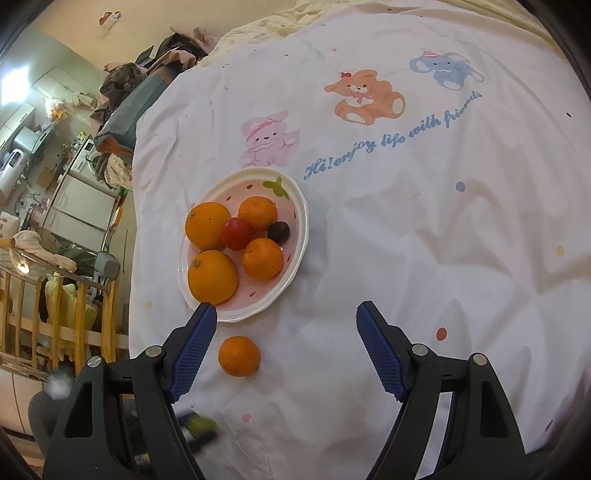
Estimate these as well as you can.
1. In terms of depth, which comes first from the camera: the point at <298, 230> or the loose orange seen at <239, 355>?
loose orange seen at <239, 355>
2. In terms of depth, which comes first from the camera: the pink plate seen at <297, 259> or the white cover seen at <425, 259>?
white cover
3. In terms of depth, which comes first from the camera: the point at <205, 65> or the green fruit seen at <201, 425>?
green fruit seen at <201, 425>
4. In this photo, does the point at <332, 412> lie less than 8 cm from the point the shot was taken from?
No.
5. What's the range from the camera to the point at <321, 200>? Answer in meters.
0.240
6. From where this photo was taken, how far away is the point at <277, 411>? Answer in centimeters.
17.0
